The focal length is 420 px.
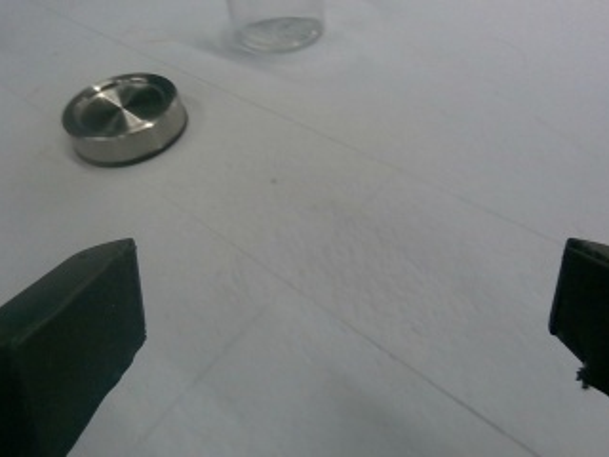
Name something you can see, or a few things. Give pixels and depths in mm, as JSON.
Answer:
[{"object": "lid", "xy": [122, 115], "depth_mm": 253}, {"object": "jar", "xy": [275, 25], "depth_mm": 329}]

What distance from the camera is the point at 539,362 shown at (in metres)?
0.159

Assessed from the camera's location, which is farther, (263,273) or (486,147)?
(486,147)

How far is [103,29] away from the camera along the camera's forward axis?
36.7 centimetres

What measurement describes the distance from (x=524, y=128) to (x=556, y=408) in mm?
164

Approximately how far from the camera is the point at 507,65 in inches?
11.41

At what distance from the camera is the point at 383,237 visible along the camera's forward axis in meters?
0.202

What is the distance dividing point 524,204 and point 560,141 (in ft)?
0.194

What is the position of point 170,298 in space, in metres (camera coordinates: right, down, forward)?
(-0.061, 0.032, 0.189)

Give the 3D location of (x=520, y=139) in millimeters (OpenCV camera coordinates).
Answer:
(127, -52, 241)

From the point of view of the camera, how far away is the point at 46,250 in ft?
0.694

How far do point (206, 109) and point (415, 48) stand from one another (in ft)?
0.540

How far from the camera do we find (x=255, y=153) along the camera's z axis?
0.248 m

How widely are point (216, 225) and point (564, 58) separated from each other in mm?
272

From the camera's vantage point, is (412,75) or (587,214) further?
(412,75)

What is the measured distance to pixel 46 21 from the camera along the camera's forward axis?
1.254ft

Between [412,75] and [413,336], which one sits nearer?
[413,336]

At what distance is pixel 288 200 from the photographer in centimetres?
22.2
